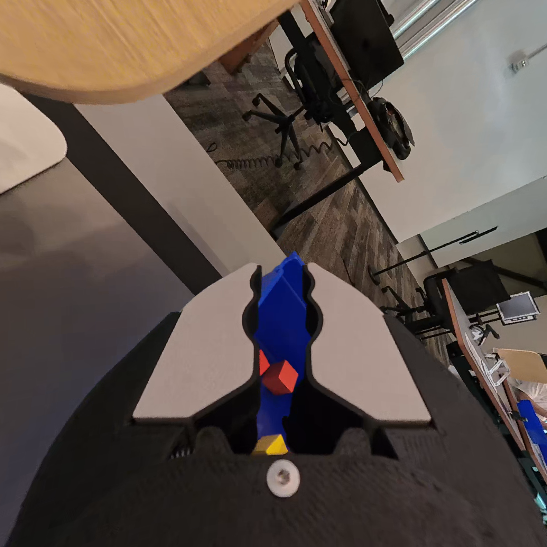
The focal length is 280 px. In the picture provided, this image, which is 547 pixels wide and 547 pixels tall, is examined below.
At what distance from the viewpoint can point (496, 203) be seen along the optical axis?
486.5cm

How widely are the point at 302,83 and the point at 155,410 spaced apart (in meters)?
2.46

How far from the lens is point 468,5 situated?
2.86m

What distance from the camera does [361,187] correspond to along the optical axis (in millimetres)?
4382

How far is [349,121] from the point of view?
1.33 meters

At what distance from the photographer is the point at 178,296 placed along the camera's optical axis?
273mm

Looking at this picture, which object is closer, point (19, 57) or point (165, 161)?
point (19, 57)

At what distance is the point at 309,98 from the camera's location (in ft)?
6.65

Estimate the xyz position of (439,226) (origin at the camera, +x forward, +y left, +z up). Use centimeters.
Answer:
(461.4, -281.6, 77.5)

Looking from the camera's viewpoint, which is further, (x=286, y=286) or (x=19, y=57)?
(x=286, y=286)

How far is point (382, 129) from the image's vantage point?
4.213 feet

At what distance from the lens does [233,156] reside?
1.89 metres

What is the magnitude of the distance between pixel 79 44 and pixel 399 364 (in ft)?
0.39

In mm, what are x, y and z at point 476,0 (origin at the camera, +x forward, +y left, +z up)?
(2823, -2041, 2715)

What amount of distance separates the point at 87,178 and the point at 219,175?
18.2 centimetres

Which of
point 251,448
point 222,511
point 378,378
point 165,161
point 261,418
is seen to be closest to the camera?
point 222,511

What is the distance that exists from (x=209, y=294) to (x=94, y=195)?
212 mm

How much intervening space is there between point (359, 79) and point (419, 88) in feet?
9.33

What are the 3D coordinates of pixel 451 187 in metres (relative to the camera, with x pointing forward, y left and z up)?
(3.878, -2.512, 1.193)

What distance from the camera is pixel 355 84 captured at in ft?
4.10

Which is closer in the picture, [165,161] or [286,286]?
[286,286]

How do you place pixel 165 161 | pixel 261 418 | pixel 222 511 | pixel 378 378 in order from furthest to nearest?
pixel 165 161 → pixel 261 418 → pixel 378 378 → pixel 222 511

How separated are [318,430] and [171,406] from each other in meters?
0.26
